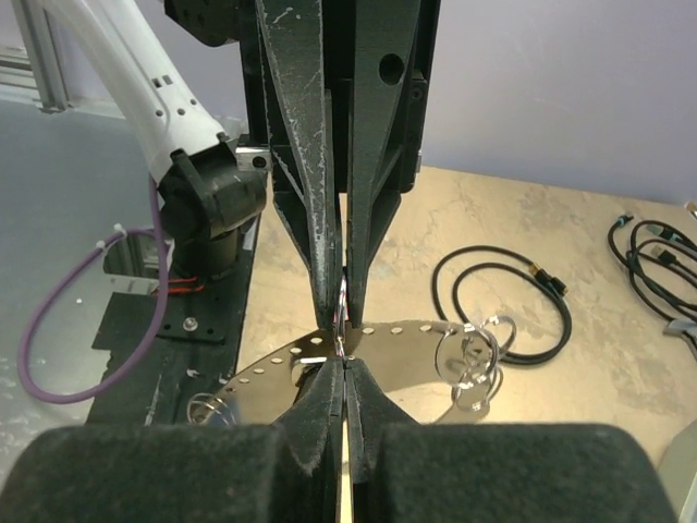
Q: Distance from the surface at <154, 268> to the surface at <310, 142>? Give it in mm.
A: 403
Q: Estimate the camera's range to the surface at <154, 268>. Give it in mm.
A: 497
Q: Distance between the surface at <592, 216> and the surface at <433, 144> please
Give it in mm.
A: 271
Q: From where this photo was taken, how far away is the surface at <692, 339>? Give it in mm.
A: 576
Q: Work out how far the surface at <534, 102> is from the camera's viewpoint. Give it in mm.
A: 698
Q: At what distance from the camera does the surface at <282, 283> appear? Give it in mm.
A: 526
